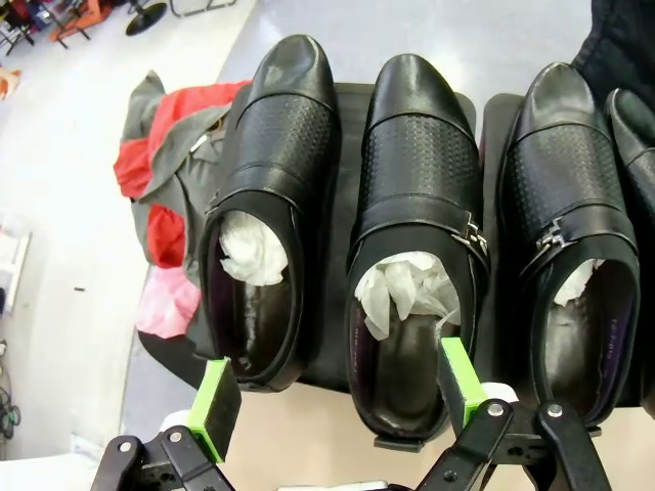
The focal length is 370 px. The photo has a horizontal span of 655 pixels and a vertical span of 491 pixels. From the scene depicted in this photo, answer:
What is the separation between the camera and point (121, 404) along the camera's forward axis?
131.2 cm

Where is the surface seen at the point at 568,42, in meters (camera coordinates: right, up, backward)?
(1.228, 1.073, -1.400)

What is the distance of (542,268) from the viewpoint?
7.49 inches

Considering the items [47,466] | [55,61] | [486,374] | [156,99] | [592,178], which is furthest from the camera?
[55,61]

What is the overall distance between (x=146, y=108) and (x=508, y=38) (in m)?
1.698

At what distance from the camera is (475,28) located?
1.547 m

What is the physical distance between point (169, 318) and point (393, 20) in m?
1.739

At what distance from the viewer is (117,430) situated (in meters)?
1.279

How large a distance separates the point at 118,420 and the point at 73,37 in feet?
10.799

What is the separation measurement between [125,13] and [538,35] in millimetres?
3011

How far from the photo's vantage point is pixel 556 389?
8.17 inches

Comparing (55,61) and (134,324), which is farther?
(55,61)

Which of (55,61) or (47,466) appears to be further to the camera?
(55,61)

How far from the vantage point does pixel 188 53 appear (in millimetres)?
1878

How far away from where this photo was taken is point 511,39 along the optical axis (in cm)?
148.6

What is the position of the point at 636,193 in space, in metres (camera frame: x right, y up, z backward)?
(0.225, 0.042, -0.203)

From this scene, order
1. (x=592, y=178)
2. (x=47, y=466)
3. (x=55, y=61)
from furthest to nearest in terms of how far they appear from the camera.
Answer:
1. (x=55, y=61)
2. (x=47, y=466)
3. (x=592, y=178)

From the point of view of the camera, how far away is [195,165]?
0.577 metres

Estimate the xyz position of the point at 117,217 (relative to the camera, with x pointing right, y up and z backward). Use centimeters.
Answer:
(-103.2, 16.7, -160.3)

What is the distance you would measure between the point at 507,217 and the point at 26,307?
233.7cm

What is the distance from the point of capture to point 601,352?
0.633 ft

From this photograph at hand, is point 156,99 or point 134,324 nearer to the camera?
point 156,99

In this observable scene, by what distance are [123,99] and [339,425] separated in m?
2.280
